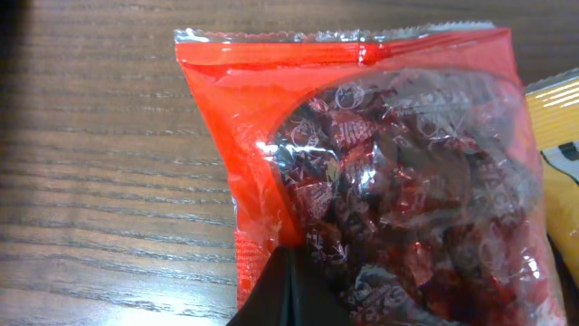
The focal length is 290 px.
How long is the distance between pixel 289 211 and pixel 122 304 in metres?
0.077

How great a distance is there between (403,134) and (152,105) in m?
0.098

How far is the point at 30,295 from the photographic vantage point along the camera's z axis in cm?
11.0

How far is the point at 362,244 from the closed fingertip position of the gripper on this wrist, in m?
0.029

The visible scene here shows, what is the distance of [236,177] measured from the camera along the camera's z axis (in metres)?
0.091

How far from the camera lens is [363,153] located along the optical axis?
0.261 ft

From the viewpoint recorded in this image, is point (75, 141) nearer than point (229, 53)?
No

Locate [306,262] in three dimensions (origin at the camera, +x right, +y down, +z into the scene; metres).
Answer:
(0.005, 0.027, 0.079)

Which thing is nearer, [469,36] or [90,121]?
[469,36]

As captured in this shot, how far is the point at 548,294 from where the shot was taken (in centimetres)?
7.4

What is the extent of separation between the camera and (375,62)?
0.093m

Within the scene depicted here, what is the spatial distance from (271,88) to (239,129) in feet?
0.052

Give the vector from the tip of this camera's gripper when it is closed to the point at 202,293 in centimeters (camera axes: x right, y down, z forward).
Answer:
(-3.1, 1.4, 1.3)

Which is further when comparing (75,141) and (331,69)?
(75,141)

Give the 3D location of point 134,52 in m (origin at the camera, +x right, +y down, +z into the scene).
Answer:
(-0.065, -0.047, 0.125)

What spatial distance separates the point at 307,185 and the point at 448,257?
0.042 m

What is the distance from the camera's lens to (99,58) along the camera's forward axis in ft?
0.410

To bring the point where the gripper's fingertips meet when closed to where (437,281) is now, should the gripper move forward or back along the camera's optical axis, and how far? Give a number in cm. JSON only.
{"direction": "back", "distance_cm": 1.7}

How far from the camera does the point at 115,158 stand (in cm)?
11.7

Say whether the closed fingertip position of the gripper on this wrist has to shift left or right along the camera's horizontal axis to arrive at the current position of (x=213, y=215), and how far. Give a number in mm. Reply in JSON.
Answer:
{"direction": "left", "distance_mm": 28}

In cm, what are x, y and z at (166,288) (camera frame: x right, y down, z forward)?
(-4.5, 4.7, 10.9)

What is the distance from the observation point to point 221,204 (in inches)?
4.45

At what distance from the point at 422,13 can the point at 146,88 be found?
0.121 metres

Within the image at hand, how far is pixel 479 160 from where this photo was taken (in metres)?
0.078

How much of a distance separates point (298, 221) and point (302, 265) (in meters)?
0.012
